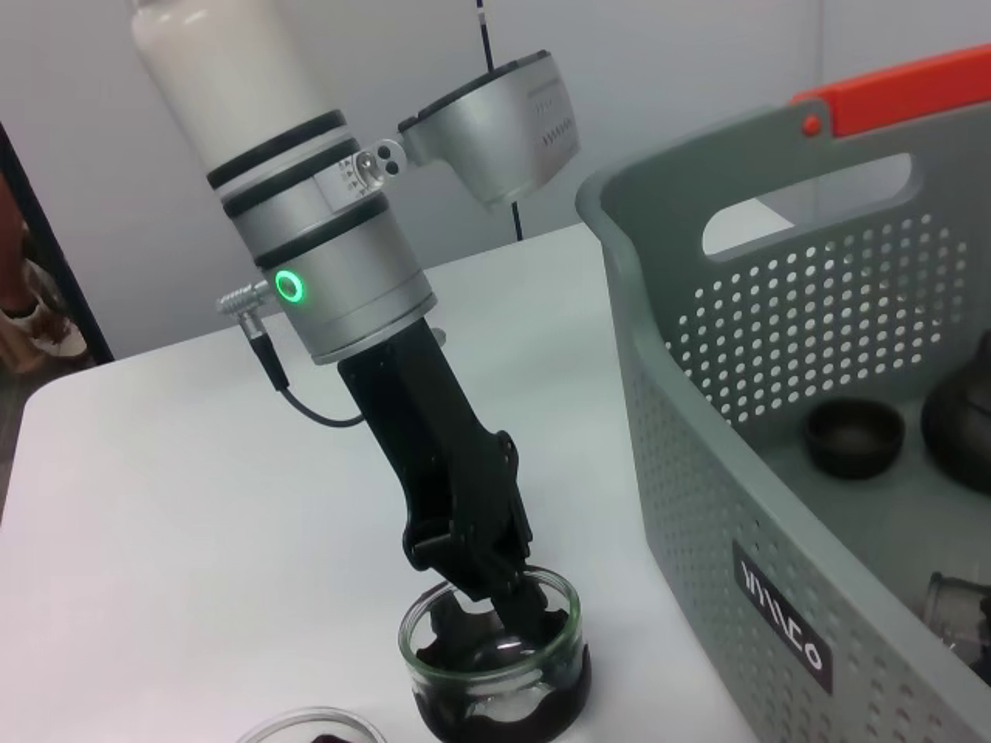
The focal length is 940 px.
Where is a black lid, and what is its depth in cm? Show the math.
Location: (853, 438)
Opposite edges: (853, 398), (853, 479)
Size in the image = 479 - 398 = 81 px
Physical size: about 4.4 cm
Depth = focal length * physical size / size in the image = 940 * 4.4 / 81 = 51.1 cm
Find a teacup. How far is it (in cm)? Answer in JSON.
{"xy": [496, 658], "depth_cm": 39.2}
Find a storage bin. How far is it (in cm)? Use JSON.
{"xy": [744, 449], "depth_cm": 28.9}
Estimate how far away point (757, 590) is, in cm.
31.5
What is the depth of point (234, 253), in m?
0.810
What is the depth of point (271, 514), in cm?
54.6
